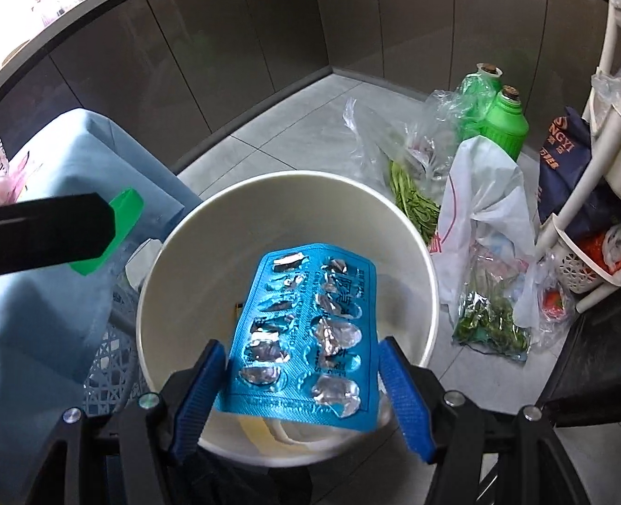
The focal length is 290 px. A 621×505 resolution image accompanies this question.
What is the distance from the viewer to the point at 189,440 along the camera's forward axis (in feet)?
0.217

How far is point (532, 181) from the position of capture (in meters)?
0.746

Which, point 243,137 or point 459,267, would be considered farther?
point 243,137

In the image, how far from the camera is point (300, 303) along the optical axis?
12.3cm

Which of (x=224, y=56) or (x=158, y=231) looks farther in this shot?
(x=224, y=56)

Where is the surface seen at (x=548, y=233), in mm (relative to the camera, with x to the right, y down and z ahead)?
(494, -49, 442)

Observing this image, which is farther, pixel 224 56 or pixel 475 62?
pixel 224 56

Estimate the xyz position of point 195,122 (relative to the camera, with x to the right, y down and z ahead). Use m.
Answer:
(-0.427, -0.497, 0.940)

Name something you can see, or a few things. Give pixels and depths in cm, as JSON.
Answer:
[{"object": "blue blister pack", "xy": [307, 337], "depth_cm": 11.3}, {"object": "white bin", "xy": [190, 249], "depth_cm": 21.5}]

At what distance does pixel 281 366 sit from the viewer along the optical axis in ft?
0.347

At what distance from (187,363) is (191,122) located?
99.3cm

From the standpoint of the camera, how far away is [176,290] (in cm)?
20.8

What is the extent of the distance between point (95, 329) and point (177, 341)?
0.080 meters

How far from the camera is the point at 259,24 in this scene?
836 mm

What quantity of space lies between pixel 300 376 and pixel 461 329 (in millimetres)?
552

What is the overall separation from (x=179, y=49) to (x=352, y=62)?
76.7 cm

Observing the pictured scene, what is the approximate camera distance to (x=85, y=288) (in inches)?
5.11

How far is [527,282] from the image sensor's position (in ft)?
1.650
